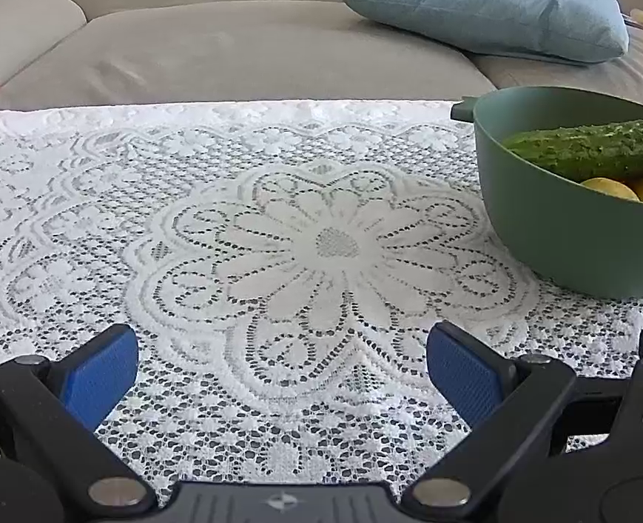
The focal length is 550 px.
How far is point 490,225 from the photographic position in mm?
382

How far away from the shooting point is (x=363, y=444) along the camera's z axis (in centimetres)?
23.2

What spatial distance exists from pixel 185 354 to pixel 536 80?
0.656 metres

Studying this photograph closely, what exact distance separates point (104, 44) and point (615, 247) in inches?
31.10

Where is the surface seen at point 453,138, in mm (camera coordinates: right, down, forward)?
(127, -114, 506)

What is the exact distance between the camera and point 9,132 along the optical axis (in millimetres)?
504

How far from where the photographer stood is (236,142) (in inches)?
19.04

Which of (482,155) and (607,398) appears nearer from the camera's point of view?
(607,398)

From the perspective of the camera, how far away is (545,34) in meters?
0.718

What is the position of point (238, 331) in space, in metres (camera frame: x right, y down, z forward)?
(-0.043, 0.037, 0.287)

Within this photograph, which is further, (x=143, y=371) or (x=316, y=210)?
(x=316, y=210)

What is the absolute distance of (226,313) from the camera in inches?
11.75

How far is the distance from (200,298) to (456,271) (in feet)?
0.507

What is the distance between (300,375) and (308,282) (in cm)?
7.3

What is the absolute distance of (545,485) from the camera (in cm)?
6.4

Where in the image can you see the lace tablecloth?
(131, 224)

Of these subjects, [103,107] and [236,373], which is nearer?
[236,373]

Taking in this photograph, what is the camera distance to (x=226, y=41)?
752 millimetres
